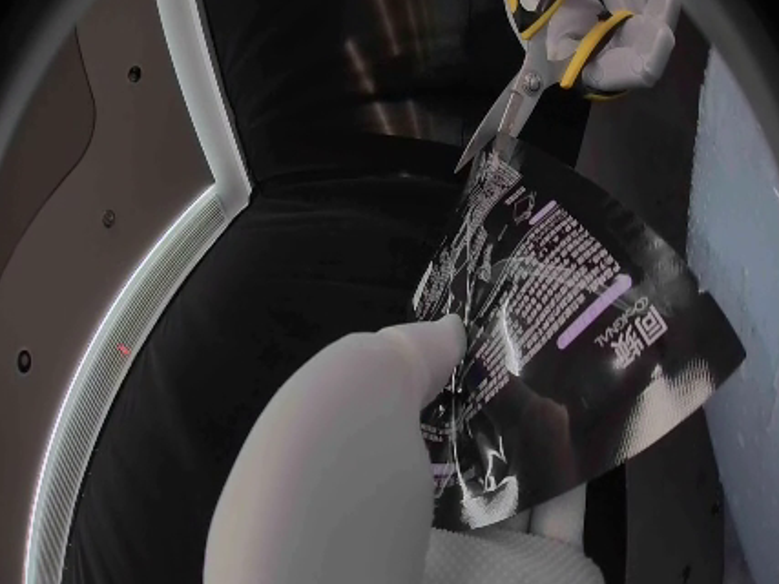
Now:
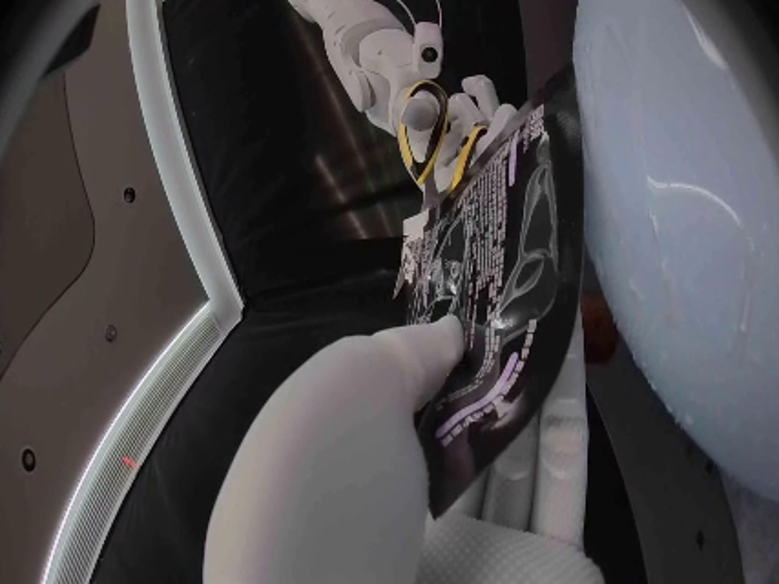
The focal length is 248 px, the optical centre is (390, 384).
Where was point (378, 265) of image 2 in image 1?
[401, 167]
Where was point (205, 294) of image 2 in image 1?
[211, 176]
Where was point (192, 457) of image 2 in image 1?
[189, 345]
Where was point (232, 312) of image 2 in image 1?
[239, 196]
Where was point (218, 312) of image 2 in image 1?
[223, 196]
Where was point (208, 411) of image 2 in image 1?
[208, 299]
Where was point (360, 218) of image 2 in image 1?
[387, 111]
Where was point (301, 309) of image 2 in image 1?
[314, 199]
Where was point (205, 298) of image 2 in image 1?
[211, 180]
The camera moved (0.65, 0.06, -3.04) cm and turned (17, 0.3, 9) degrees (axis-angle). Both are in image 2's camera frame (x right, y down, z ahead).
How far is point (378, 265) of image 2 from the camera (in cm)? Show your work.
Match in image 1: (401, 167)
Lens distortion: too large to triangulate
Depth by eye ~ 121.8 cm
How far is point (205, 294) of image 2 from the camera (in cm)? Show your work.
Match in image 1: (211, 176)
Lens distortion: too large to triangulate
Depth by eye ~ 114.6 cm
